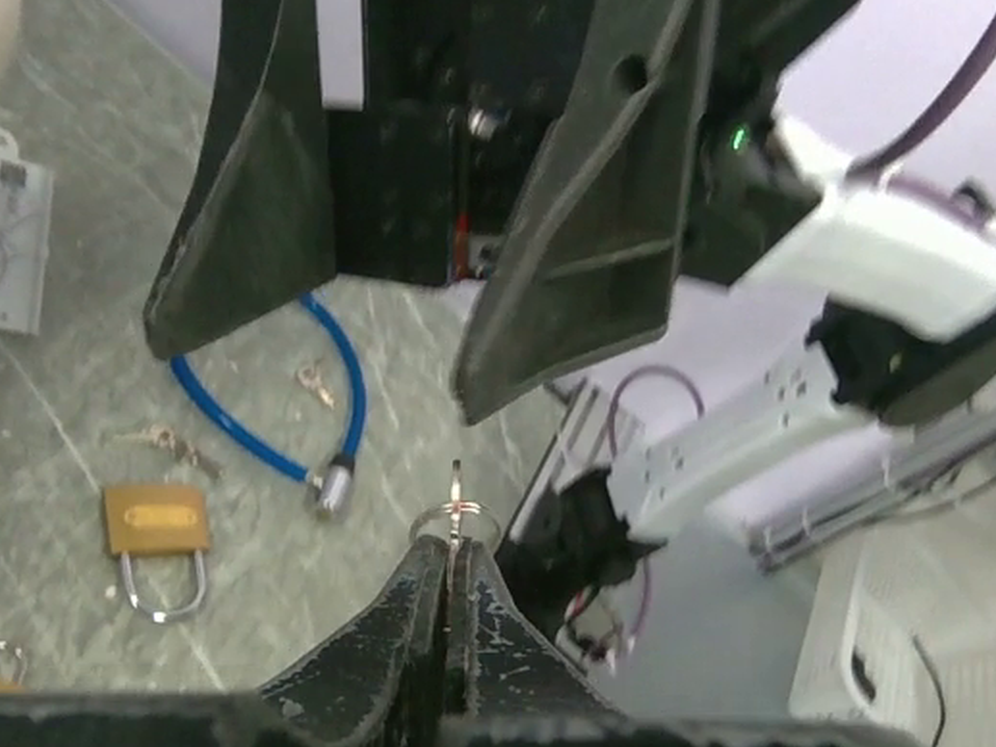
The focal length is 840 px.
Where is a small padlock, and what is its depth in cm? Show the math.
Position in the image: (153, 509)
Endpoints: (153, 484), (165, 622)
Size in the image = √((165 − 153)² + (622 − 484)²) = 139 px
Real size ≈ 9.7 cm
Depth = focal length × real size / size in the image = 840 × 9.7 / 139 = 58.6 cm
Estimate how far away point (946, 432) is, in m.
0.843
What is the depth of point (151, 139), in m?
0.778
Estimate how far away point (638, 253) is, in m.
0.200
